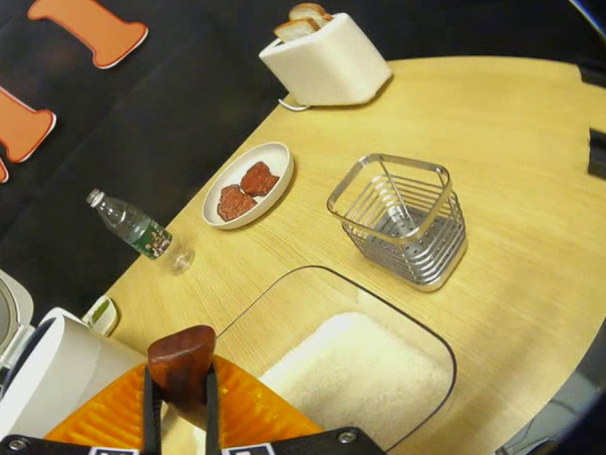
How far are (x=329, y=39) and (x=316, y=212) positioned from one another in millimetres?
297

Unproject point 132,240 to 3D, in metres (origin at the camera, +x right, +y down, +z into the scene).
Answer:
(-0.287, 0.027, 0.495)

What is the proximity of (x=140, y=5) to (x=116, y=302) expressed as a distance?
82.3 centimetres

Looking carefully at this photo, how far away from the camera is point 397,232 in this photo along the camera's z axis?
306mm

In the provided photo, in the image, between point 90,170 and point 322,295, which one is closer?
point 322,295

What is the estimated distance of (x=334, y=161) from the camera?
491mm

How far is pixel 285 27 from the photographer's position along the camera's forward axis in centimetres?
46.1

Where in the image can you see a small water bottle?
[139, 232]

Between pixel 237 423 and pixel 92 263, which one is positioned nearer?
pixel 237 423

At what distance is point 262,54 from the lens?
1.783ft

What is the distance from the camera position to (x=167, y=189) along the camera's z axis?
0.729 meters

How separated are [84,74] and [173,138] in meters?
0.275

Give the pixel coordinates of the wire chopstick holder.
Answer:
[403, 218]

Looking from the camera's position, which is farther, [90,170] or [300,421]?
[90,170]

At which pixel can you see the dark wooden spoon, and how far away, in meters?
(182, 361), 0.106 meters

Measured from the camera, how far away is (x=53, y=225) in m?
0.595

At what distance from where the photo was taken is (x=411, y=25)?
0.676m

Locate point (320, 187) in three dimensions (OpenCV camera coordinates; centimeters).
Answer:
(2.8, -6.5, 47.6)

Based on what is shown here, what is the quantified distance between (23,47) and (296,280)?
30.12 inches

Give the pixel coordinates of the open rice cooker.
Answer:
(53, 377)

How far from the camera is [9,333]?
343mm

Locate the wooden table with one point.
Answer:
(514, 142)
